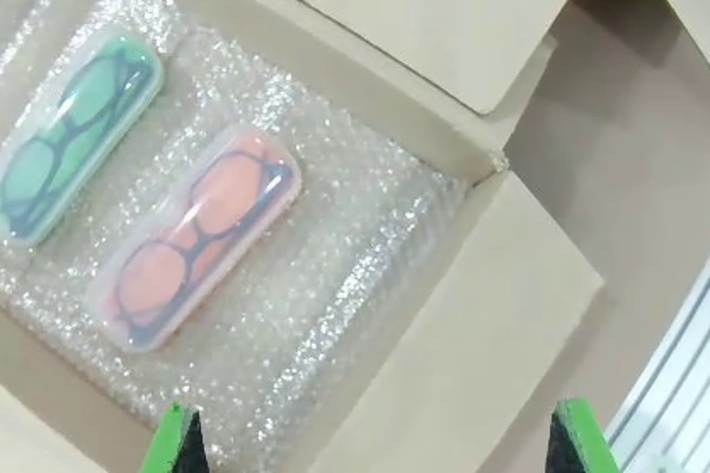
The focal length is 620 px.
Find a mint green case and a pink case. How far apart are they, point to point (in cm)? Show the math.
Mint green case: pixel (72, 136), depth ≈ 38.0 cm
Pink case: pixel (200, 239), depth ≈ 40.2 cm
Difference in the image plane ≈ 11.0 cm
Depth difference = 40.2 - 38.0 = 2.2 cm
Distance = sqrt(difference in the image plane^2 + depth difference^2) = sqrt(11.0^2 + 2.2^2) = 11.2 cm
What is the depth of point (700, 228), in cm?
40.7
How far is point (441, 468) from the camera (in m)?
0.315
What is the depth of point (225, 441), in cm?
39.9
